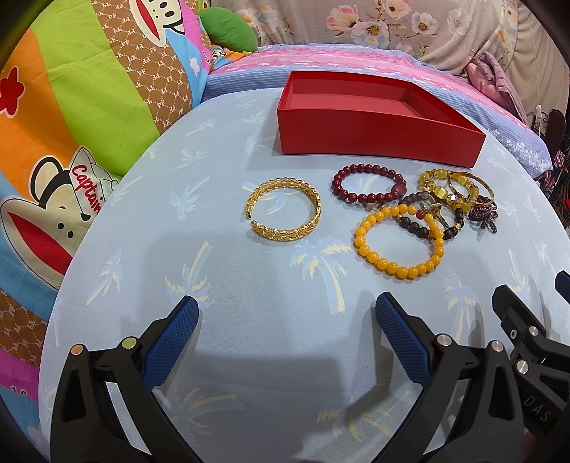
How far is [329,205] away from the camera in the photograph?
167 mm

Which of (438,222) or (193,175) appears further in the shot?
(193,175)

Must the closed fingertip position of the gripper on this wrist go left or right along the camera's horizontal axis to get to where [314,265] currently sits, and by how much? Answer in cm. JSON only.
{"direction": "right", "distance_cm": 1.8}

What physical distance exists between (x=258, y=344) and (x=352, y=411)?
0.063 metres

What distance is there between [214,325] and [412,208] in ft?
0.514

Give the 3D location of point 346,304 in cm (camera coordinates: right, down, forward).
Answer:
(3.5, 4.2, 11.7)

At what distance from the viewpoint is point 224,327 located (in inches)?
4.44

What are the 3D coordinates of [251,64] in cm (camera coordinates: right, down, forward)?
(-9.7, -48.2, 49.7)

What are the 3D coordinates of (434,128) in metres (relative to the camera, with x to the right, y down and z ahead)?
(0.150, -0.103, 0.164)

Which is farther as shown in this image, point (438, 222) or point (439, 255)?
point (438, 222)

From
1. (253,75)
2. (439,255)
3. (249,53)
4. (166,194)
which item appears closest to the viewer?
(439,255)

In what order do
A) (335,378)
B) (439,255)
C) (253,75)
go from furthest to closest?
(253,75)
(439,255)
(335,378)

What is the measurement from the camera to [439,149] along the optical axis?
0.595 ft

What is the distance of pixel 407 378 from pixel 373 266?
7.4 centimetres

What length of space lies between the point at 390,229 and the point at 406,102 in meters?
0.358

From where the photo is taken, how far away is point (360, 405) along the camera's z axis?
79mm

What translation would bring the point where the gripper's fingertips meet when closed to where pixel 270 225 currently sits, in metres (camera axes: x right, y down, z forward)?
(-0.011, -0.039, 0.028)

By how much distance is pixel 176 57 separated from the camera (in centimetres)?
30.3

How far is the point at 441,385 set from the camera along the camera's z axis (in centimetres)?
4.1

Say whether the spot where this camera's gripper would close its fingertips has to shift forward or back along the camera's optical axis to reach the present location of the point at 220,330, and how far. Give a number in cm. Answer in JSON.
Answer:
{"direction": "back", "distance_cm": 1.9}

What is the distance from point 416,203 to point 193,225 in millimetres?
183

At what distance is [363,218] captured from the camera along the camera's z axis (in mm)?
156

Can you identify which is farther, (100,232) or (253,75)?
(253,75)

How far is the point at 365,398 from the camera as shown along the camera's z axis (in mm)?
82

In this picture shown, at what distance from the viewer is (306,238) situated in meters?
0.149

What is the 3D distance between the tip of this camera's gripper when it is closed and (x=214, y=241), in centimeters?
6.2

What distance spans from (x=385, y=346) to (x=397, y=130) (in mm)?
185
